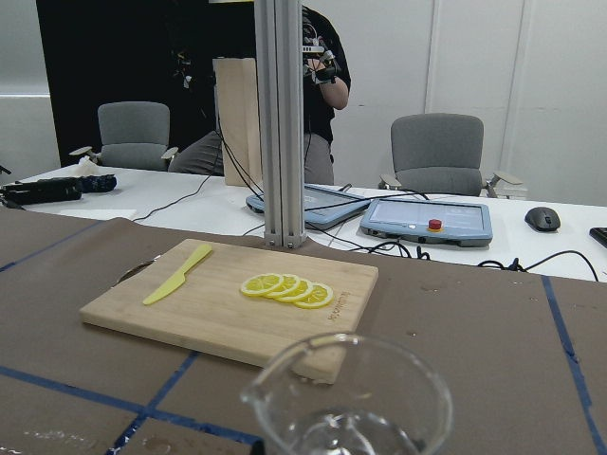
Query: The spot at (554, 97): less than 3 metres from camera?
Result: yep
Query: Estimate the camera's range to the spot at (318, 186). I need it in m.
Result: Maybe 1.34 metres.
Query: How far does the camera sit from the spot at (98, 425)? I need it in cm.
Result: Somewhere near 40 centimetres.
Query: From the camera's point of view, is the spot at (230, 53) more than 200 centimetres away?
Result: nope
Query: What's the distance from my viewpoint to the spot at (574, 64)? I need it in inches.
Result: The camera is 85 inches from the spot at (574, 64).
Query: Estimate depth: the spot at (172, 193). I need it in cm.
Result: I'd estimate 139 centimetres.
